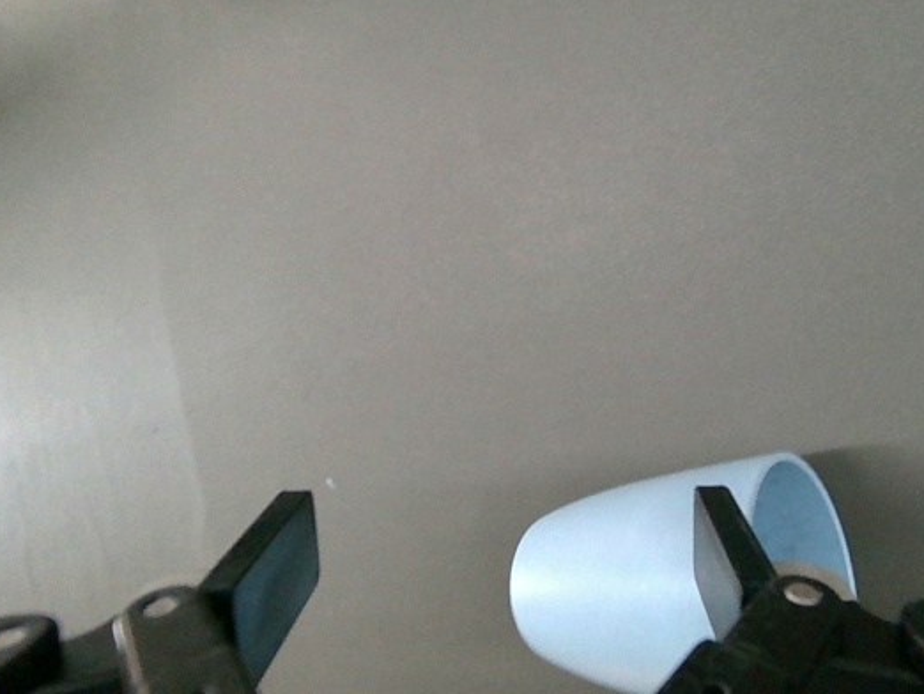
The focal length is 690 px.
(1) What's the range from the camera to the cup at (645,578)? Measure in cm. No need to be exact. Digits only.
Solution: 18
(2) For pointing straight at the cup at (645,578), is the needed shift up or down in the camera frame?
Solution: down
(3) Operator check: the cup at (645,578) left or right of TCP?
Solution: right
